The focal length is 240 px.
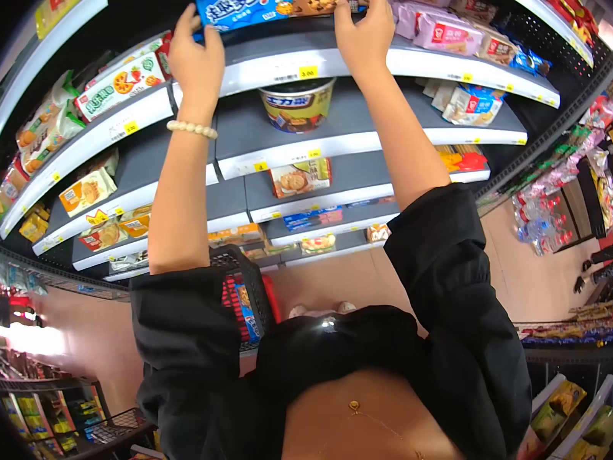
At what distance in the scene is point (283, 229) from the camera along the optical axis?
36.74 inches

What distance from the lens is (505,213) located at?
58.78 inches

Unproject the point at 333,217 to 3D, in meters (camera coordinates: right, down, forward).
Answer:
(0.105, -0.048, 0.916)

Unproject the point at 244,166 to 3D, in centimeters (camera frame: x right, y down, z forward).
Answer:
(-12.2, -12.4, 44.6)

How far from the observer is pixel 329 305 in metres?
1.320

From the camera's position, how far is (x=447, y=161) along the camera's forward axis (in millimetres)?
630

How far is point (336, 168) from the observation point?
2.267 ft

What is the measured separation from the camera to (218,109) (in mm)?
489

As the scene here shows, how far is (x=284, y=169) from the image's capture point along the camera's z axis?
2.019 ft

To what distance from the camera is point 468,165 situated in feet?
2.242

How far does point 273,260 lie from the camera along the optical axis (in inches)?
51.66

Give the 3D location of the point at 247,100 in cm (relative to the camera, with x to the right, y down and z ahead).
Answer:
(-14.5, -30.7, 49.5)
